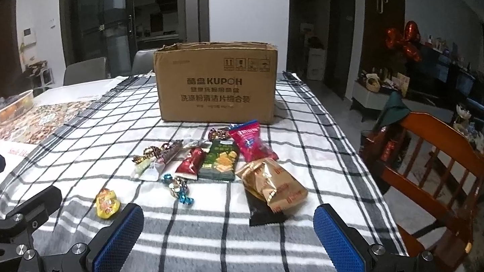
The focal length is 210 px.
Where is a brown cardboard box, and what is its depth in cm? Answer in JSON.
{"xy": [208, 82], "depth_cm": 37.3}
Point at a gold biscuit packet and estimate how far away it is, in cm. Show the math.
Position in the image: (263, 178)
Edge pixels: (247, 163), (295, 205)
Size in the image = sqrt((295 - 247)**2 + (205 - 163)**2) = 64 px
Real size ~ 7.3 cm
Depth = focal length * real size / size in the image = 210 * 7.3 / 64 = 24.0 cm
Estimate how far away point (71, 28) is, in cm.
144.5
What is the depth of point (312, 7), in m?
2.910
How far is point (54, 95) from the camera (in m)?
0.760
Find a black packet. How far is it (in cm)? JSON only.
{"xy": [262, 214], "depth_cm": 22.0}
